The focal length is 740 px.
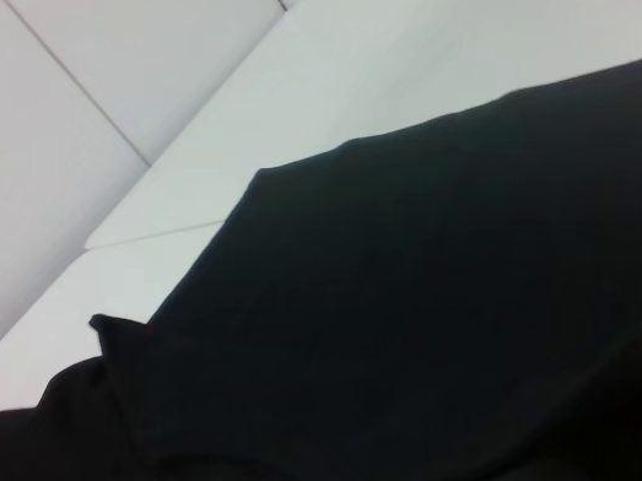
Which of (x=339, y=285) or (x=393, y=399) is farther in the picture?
(x=339, y=285)

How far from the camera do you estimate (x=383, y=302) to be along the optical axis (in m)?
0.46

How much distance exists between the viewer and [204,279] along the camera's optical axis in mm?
637

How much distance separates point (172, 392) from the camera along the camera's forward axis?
0.51 meters

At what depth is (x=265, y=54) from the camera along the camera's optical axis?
3.690ft

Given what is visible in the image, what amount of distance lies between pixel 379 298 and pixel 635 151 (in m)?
0.17

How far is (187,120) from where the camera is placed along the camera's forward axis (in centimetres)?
111.6

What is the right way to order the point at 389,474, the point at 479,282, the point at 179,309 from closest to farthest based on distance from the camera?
the point at 389,474, the point at 479,282, the point at 179,309

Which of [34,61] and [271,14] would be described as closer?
[34,61]

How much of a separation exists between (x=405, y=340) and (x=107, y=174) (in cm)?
71.4

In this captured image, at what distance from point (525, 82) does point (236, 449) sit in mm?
344

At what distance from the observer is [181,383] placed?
518mm

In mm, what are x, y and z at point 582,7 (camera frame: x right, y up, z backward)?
(210, 187, -607)

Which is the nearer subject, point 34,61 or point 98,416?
point 98,416

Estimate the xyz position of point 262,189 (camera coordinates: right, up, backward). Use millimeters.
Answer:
(-57, 50, -719)

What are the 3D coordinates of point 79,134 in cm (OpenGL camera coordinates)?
(-32.6, 14.3, -100.1)

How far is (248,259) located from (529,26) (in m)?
0.31

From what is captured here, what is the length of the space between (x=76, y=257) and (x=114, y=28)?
323mm

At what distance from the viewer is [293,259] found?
1.854ft

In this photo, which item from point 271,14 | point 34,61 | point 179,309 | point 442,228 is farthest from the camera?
point 271,14

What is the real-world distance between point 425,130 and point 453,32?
181 mm

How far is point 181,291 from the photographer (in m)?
0.65

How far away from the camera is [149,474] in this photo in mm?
454
